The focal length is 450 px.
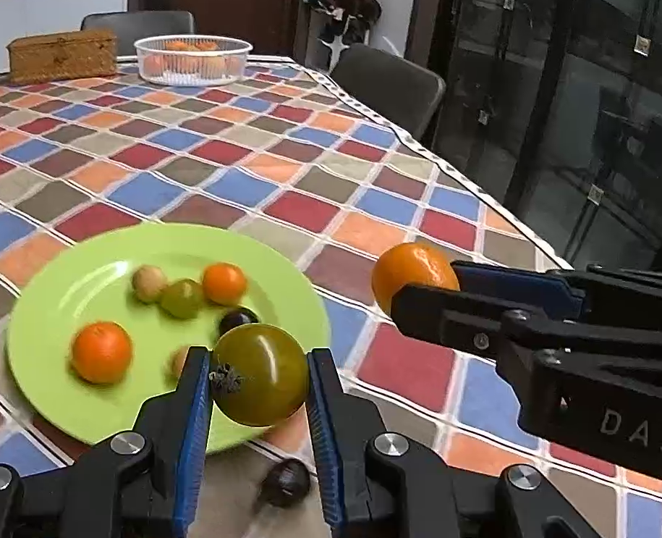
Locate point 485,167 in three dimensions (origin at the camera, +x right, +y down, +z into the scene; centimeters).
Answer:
(67.1, -42.1, 179.9)

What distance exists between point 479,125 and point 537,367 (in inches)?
74.77

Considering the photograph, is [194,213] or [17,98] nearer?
[194,213]

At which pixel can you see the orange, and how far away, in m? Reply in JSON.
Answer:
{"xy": [412, 274], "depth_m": 0.164}

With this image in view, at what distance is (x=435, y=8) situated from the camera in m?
1.743

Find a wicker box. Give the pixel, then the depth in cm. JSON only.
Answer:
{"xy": [63, 53], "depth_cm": 76.0}

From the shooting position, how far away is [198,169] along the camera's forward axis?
51.1 cm

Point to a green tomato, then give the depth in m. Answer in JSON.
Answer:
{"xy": [262, 373], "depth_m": 0.107}

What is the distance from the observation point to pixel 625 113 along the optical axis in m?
1.096

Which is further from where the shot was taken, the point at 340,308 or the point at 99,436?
the point at 340,308

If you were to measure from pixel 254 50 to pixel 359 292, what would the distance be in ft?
7.837

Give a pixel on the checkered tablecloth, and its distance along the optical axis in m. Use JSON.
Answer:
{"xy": [90, 162], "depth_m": 0.486}

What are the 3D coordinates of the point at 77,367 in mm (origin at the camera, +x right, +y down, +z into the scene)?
(-147, 60, 228)

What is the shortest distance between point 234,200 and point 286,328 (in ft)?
0.677

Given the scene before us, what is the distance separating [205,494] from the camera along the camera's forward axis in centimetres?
21.0

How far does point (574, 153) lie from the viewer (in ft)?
4.305

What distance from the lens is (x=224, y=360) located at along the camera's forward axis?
0.353 ft

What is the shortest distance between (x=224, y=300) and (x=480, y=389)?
0.200 meters

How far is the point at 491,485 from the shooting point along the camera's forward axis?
0.250 ft

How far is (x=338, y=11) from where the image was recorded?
194.4 cm

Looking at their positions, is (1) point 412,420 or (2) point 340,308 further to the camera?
(2) point 340,308
